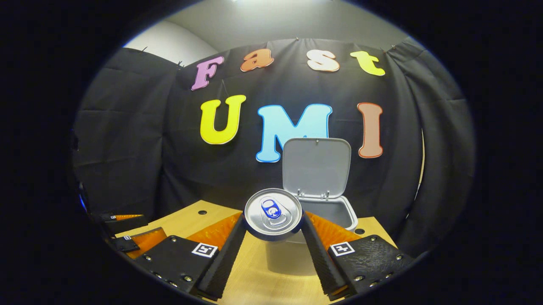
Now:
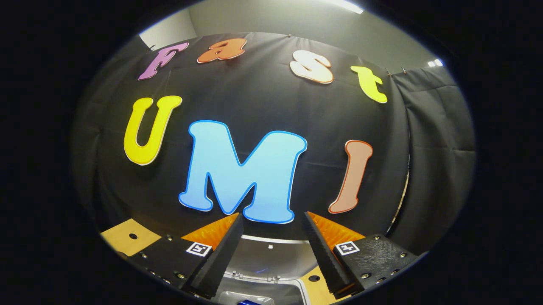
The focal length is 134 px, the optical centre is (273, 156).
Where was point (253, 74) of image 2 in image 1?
[286, 74]
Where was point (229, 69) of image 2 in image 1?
[269, 73]
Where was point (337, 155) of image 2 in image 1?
[353, 113]
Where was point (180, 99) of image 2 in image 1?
[244, 96]
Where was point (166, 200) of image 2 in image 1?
[243, 163]
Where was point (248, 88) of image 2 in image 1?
[287, 83]
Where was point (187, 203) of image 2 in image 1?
[262, 159]
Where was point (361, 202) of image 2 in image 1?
[385, 151]
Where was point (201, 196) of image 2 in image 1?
[272, 151]
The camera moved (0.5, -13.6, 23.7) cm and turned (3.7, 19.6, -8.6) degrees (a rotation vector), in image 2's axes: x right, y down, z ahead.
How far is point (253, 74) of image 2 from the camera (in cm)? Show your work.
Same point in image 1: (286, 74)
Lens distortion: too large to triangulate
Depth by eye ≈ 37.8 cm
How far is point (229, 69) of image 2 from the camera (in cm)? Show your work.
Same point in image 1: (269, 73)
Lens distortion: too large to triangulate
Depth by eye ≈ 37.1 cm
